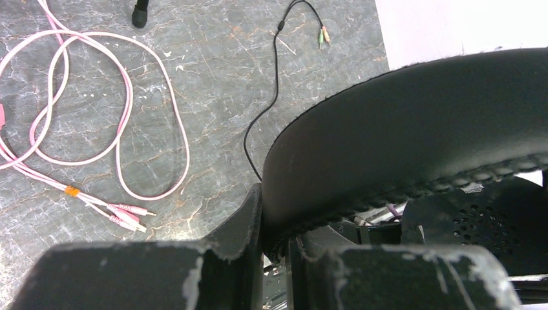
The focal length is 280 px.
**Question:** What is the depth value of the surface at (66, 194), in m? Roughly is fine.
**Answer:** 0.31 meters

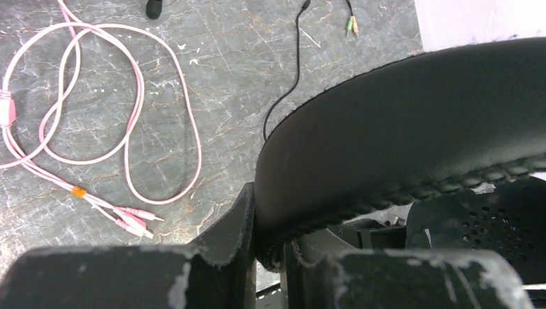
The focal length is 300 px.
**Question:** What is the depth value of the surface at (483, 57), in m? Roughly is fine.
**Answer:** 0.06 meters

